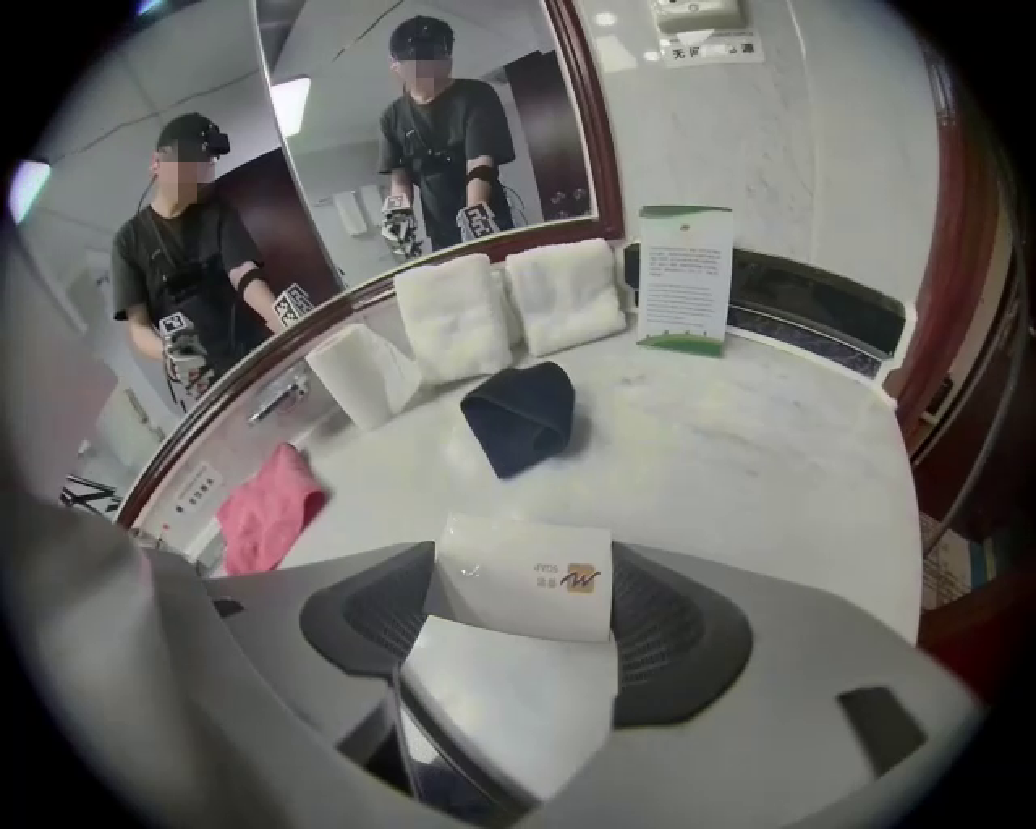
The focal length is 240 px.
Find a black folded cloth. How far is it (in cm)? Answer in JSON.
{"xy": [523, 412], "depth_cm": 16.4}
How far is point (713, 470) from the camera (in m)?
0.13
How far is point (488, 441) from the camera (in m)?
0.18
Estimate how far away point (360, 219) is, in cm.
137.1
